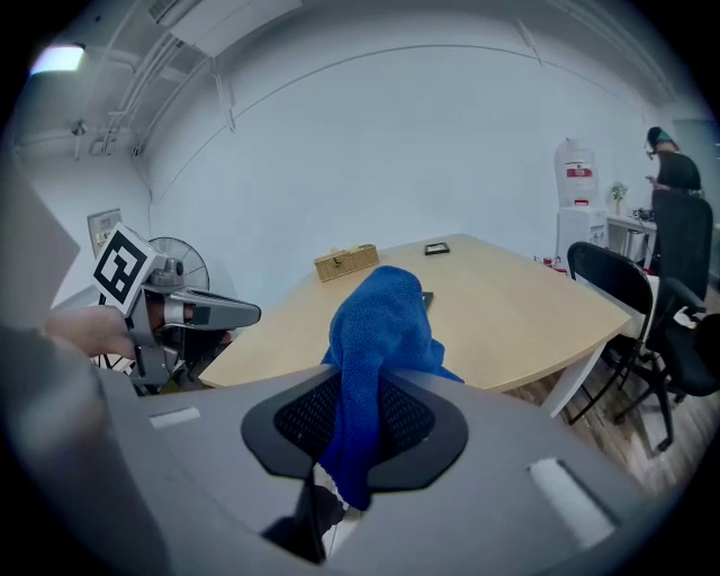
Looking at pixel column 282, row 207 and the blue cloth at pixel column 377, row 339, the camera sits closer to the blue cloth at pixel column 377, row 339.
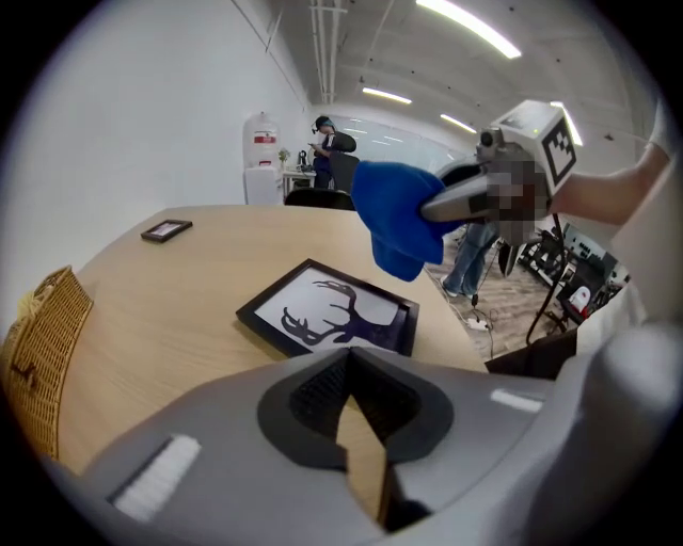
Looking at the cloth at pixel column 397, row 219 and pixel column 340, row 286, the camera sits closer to the cloth at pixel column 397, row 219.
